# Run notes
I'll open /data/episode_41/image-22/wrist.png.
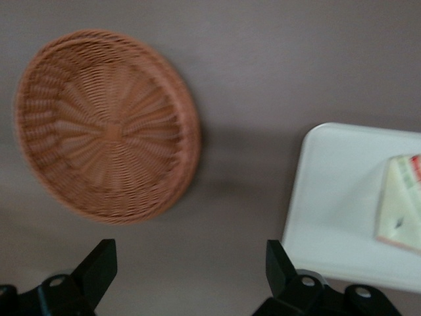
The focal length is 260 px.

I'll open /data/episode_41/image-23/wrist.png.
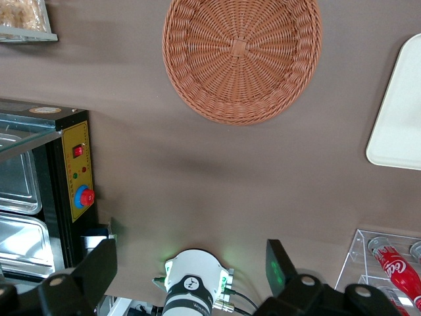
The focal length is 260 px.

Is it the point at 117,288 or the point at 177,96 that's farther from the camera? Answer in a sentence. As for the point at 117,288 and the point at 177,96, the farther away is the point at 117,288.
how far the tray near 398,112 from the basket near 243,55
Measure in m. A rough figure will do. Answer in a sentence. From the tray near 398,112 to the basket near 243,55 it is 0.34 m.
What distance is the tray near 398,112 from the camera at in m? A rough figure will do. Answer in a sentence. Relative to the camera, the tray near 398,112 sits at a depth of 0.53 m.
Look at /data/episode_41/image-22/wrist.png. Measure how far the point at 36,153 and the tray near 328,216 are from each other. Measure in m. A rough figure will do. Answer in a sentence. The distance of the point at 36,153 from the tray near 328,216 is about 0.50 m.
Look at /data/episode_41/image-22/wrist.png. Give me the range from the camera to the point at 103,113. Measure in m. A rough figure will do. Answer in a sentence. Looking through the camera, the point at 103,113 is about 0.42 m away.
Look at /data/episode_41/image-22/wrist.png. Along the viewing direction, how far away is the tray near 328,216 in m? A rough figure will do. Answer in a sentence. The photo places the tray near 328,216 at a depth of 0.43 m.
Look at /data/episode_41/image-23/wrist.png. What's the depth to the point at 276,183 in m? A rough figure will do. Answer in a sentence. The range from the camera to the point at 276,183 is 0.63 m.
